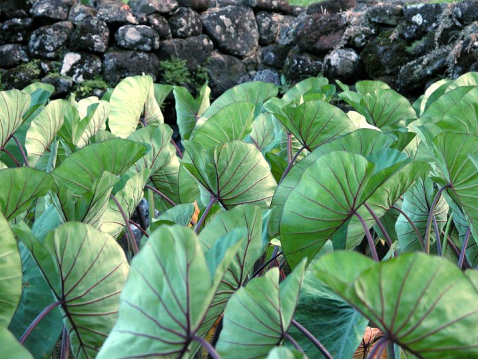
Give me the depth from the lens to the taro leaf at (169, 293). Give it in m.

1.55

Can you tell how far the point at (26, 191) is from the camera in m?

1.69

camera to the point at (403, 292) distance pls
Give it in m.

1.54

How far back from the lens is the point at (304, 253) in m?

1.72

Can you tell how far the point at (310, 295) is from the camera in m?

1.72

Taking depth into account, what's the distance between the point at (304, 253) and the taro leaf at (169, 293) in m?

0.35

